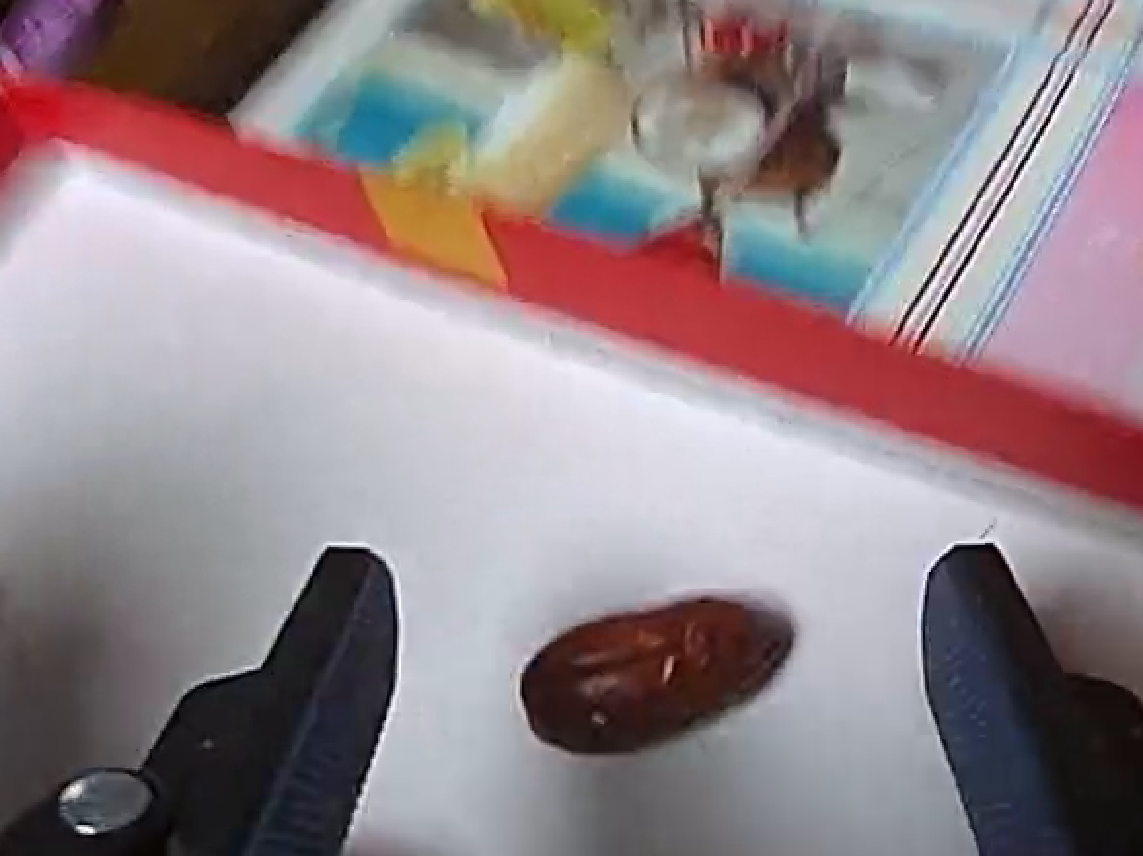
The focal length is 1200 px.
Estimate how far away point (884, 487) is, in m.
0.153
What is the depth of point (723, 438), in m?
0.164
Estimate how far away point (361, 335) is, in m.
0.195
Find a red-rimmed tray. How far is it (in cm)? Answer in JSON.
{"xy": [861, 386], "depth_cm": 14.7}
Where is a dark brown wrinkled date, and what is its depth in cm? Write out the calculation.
Position in the image: (655, 668)
Endpoints: (522, 710), (794, 636)
Apparent size = √((794 - 522)² + (710 - 636)²) = 282 px
True size ≈ 3.5 cm
Depth = focal length × true size / apparent size = 1200 × 3.5 / 282 = 14.9 cm
